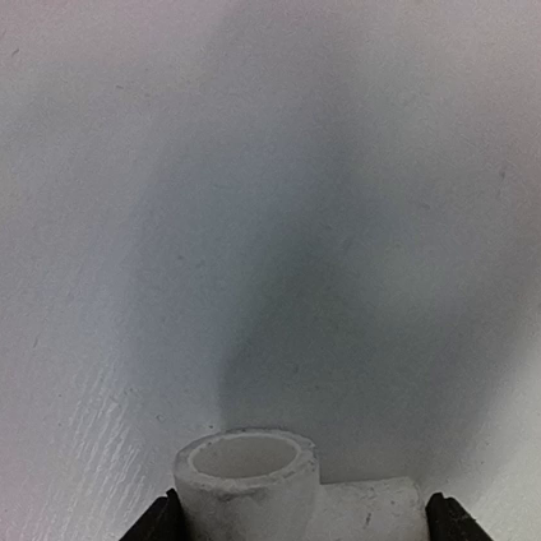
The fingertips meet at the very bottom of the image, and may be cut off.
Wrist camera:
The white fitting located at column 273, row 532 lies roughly 2.2 centimetres from the fingertips.
